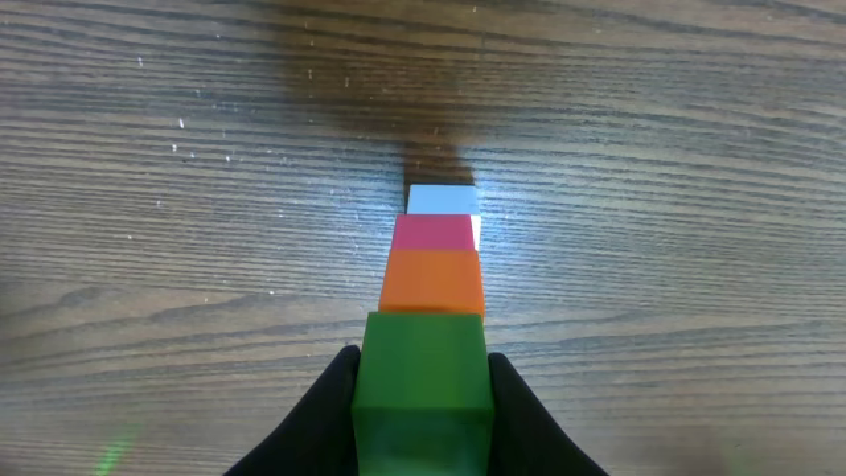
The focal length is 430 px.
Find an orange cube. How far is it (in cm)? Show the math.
Location: (432, 277)
Opposite edges: (385, 278), (481, 284)
Size in the image = √((481 − 385)² + (284 − 278)²) = 96 px
Actual size ≈ 2.4 cm
Distance = focal length × actual size / size in the image = 430 × 2.4 / 96 = 10.8 cm
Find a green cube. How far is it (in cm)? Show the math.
Location: (424, 398)
Opposite edges: (354, 394), (491, 394)
Size in the image = 491 − 354 = 137 px
Actual size ≈ 2.4 cm
Distance = focal length × actual size / size in the image = 430 × 2.4 / 137 = 7.5 cm
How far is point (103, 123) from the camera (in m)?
0.163
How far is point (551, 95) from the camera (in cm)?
15.3
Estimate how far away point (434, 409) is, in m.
0.073
